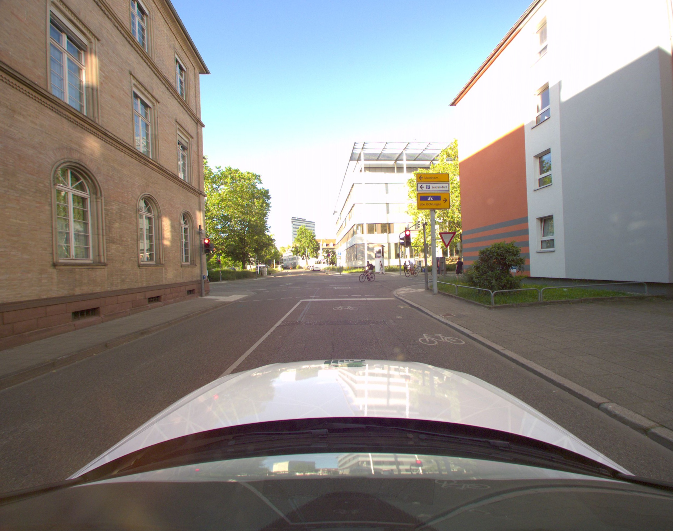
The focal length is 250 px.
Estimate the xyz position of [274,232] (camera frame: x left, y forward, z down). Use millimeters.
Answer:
(17180, 64711, -8111)

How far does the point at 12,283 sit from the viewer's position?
5.46 metres

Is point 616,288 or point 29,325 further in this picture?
point 616,288

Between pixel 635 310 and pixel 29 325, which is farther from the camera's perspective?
pixel 635 310

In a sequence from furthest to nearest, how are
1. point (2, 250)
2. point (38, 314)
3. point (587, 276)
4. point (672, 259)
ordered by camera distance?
point (587, 276), point (672, 259), point (38, 314), point (2, 250)

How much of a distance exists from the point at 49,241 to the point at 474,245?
18365 mm

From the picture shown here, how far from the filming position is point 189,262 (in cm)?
1364

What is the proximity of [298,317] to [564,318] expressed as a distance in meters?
6.76

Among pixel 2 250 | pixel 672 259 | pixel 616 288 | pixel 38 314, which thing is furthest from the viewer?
pixel 616 288

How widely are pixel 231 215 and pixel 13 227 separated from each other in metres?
25.8

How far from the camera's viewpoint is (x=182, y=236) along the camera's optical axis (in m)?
13.1

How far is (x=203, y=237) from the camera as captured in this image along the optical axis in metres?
14.8

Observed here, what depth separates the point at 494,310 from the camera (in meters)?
7.28

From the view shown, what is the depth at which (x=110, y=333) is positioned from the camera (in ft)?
21.1

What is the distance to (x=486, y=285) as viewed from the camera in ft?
29.1

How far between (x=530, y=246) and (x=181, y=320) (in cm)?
1474

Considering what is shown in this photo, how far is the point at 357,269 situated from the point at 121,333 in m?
38.8

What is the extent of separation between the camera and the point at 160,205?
36.1 ft

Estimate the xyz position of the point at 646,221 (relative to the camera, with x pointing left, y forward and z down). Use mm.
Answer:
(-9197, 7582, -1277)

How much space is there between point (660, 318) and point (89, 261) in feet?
47.8

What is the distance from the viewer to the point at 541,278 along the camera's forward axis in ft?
37.4

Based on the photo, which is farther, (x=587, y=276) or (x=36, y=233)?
(x=587, y=276)

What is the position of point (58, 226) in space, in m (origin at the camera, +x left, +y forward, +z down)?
(7.32, 6.51, -0.96)
